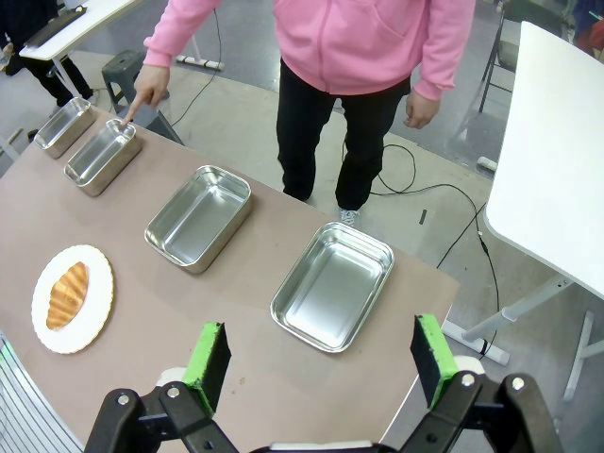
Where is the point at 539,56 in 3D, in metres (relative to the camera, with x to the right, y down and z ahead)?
(0.853, -0.638, 0.898)

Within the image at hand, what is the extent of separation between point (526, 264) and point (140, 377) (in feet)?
5.538

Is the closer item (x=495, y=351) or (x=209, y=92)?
(x=495, y=351)

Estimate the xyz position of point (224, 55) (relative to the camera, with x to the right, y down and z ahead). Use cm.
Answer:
(-63.8, -144.6, 246.8)

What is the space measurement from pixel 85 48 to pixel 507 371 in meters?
4.682

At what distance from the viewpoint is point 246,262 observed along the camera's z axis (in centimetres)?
57.6

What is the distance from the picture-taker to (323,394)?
0.465 metres

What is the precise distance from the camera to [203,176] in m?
0.618

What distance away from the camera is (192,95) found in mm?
2260

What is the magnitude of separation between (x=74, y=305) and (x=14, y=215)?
41.7 cm

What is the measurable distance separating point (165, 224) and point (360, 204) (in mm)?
1068

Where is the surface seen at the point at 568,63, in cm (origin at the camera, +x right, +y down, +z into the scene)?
(100.5, -64.1, 88.6)

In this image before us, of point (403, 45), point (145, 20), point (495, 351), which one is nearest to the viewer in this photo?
point (403, 45)

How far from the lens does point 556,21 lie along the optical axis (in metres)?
1.377

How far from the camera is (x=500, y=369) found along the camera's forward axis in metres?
1.220

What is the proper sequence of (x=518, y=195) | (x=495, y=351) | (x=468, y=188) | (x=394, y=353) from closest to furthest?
1. (x=394, y=353)
2. (x=518, y=195)
3. (x=495, y=351)
4. (x=468, y=188)

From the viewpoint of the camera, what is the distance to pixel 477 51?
2.346 meters

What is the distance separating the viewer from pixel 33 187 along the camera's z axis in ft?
2.351

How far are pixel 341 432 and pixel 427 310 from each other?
23.2 centimetres

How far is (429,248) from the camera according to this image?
1543mm

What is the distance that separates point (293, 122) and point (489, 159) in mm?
1302

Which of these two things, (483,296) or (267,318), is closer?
(267,318)
